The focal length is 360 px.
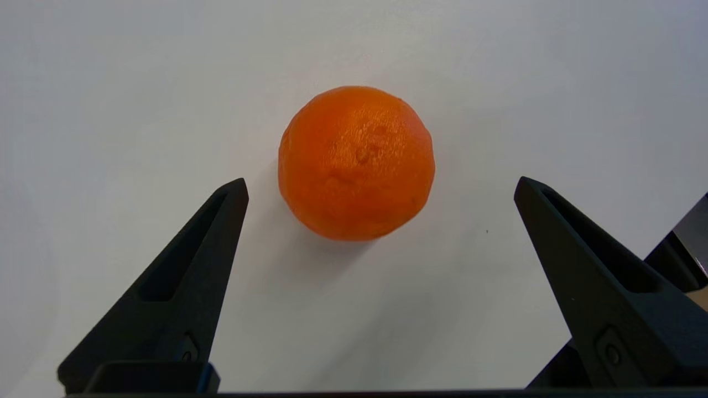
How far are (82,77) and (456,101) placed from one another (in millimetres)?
211

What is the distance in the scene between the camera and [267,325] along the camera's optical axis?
0.205 metres

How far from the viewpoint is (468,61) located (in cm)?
22.6

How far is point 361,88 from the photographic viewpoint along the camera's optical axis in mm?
153

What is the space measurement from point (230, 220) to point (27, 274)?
16.0 centimetres

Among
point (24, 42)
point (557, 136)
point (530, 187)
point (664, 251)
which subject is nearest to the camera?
point (530, 187)

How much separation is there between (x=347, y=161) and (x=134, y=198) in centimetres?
13.0

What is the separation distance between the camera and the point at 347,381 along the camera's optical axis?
0.213m

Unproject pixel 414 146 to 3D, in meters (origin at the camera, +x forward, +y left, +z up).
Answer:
(0.147, -0.022, 0.023)

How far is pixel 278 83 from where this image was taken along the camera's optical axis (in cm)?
20.6

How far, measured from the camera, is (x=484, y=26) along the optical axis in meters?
0.228

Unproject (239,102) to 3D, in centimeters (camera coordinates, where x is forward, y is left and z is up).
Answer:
(20.2, 6.8, 5.8)

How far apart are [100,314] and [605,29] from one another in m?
0.361

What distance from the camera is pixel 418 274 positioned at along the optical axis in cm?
22.1

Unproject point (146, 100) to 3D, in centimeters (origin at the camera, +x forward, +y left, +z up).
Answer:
(19.3, 11.6, 5.6)

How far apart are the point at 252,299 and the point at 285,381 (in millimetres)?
52

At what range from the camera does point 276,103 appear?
20.5 centimetres

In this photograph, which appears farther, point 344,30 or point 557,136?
point 557,136

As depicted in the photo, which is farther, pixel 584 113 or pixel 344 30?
pixel 584 113

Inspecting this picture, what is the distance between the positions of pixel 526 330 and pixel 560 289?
15.9 cm

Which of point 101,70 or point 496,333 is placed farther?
point 496,333

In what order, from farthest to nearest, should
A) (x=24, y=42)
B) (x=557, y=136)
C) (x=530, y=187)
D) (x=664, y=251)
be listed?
(x=664, y=251) → (x=557, y=136) → (x=24, y=42) → (x=530, y=187)

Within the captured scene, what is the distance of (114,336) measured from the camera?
6.5 centimetres
